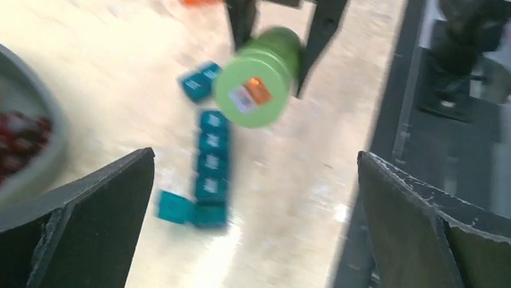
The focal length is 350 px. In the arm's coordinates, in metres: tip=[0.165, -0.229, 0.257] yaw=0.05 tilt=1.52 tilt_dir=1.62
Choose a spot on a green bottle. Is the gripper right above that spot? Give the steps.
Green bottle: at (253, 86)
Where the gripper would land: (267, 286)
Error right in the picture: about -0.004 m
Error up in the picture: about 0.076 m
Picture right, in the arm's axes = (cos(yaw), sin(yaw)) = (cos(0.05), sin(0.05)) = (0.999, 0.050)
Picture up, in the arm's axes = (-sin(yaw), cos(yaw)) = (-0.050, 0.999)
Move = error right * picture right + error up * picture up = -0.004 * (0.999, 0.050) + 0.076 * (-0.050, 0.999) = (-0.008, 0.076) m
Target = tip + move = (0.165, -0.229) + (-0.008, 0.076) = (0.157, -0.153) m
Length of the move = sqrt((-0.008)^2 + 0.076^2) = 0.076 m
Lined up (within 0.02 m)? 0.076 >= 0.02, so no
